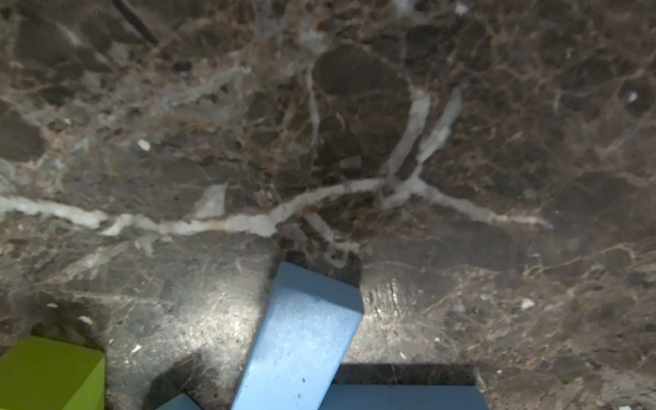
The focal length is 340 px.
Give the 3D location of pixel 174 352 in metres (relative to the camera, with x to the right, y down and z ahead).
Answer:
(-0.059, 0.052, 0.120)

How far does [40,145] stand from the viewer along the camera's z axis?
0.098 meters

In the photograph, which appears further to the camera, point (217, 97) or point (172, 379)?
point (172, 379)

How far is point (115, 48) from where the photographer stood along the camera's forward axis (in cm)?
9.2

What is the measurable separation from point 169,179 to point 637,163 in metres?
0.138

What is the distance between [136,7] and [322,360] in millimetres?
107

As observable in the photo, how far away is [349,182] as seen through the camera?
0.347 ft

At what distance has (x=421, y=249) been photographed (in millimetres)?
113

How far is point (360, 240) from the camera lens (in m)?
0.111

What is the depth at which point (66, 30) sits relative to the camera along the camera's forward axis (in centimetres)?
9.1

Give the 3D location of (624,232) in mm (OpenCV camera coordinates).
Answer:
(92, 9, 115)

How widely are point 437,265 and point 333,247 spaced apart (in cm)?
3.5

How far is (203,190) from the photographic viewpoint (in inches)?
4.10

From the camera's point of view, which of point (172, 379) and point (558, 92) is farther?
point (172, 379)

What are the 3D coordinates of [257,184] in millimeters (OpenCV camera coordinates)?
(-22, -5, 105)

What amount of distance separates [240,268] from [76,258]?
0.056 meters

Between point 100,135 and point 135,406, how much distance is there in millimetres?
101

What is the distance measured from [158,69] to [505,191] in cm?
10.5

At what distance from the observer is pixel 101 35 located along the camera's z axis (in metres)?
0.091

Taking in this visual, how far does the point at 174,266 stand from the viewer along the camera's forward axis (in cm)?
11.1
